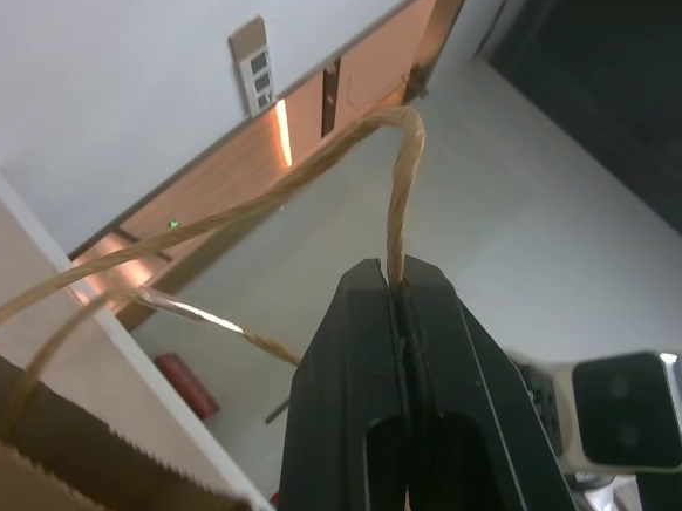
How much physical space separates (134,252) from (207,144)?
43.78 inches

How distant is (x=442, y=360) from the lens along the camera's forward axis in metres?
0.07

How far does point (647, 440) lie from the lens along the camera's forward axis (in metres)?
0.17

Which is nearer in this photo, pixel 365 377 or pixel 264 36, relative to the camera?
pixel 365 377

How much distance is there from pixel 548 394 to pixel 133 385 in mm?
552

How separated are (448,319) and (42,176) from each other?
0.96 m

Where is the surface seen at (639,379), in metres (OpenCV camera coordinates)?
(0.117, 0.048, 0.178)

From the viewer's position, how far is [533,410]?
2.45 inches

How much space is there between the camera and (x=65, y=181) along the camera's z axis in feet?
2.90

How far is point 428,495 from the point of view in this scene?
6.5 centimetres

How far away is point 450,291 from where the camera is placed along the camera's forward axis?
8.0 centimetres

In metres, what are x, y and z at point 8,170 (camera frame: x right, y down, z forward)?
(-0.563, -0.144, 0.774)

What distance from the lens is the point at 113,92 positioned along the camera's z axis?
79.8 centimetres

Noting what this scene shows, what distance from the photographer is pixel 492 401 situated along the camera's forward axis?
0.06 m

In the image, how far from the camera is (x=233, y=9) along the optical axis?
0.84 m

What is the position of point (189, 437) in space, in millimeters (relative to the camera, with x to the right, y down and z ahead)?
(-208, 251, 634)

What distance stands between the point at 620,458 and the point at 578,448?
0.053 feet

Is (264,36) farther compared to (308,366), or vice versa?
(264,36)
